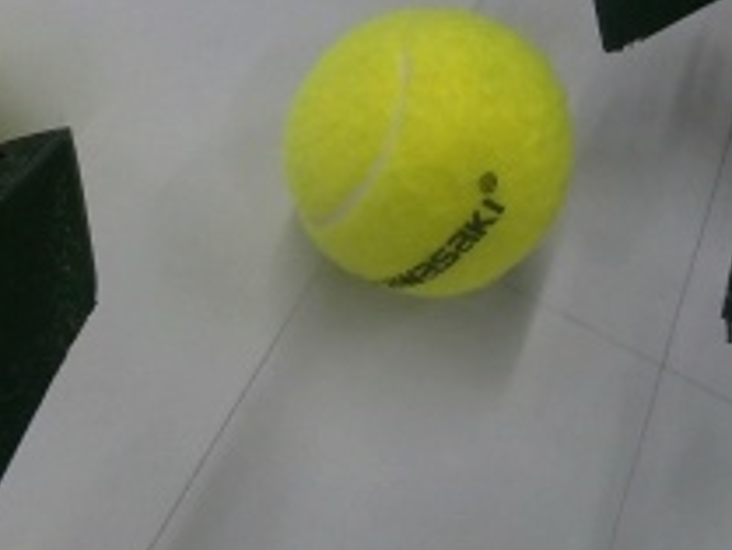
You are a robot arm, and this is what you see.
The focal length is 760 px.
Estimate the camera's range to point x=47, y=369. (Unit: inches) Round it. 3 in.
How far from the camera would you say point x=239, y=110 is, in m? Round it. Depth: 0.22 m.
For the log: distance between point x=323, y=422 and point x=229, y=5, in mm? That's roughly 134 mm.
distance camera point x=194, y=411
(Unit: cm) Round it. Approximately 18 cm.
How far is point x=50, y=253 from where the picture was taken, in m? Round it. Maybe 0.09 m.
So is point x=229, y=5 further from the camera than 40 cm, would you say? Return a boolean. false
